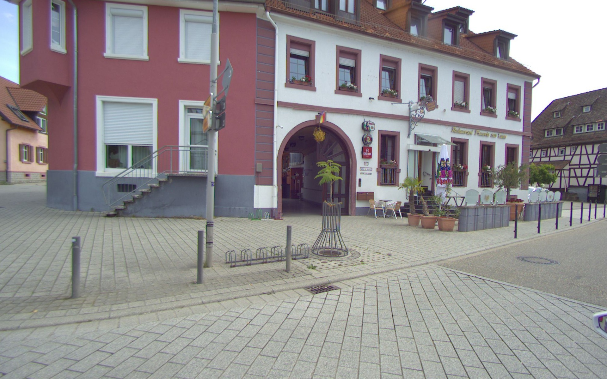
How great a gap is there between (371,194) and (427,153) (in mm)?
4406

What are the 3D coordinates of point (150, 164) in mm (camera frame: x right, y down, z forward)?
(-5779, -971, 11570)

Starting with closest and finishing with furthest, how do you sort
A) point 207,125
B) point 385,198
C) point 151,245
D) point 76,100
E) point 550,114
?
point 207,125 < point 151,245 < point 76,100 < point 385,198 < point 550,114

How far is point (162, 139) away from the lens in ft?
38.1

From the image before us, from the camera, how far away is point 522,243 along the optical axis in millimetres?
8412

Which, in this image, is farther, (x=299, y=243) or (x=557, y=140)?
(x=557, y=140)

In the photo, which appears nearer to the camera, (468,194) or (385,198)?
(385,198)

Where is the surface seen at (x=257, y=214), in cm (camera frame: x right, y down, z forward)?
(-184, 85, 1193)

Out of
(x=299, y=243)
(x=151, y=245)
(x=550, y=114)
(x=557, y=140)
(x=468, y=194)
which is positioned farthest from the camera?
(x=550, y=114)

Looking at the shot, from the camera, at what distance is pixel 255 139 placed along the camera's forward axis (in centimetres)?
1200

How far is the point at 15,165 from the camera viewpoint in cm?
2689

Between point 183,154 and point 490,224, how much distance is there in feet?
39.2

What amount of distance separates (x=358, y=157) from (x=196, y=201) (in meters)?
7.14

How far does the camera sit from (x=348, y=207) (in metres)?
14.0

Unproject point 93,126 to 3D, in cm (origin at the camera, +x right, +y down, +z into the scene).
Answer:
(-772, -230, 1131)

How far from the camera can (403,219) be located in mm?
12526

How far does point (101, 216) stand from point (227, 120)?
17.2ft

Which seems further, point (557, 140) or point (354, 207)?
point (557, 140)

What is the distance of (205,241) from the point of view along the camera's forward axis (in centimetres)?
542

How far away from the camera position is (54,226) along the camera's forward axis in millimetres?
8116

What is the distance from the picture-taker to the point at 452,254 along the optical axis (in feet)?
23.1

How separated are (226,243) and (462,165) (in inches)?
552

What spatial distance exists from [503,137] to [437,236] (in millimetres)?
12557
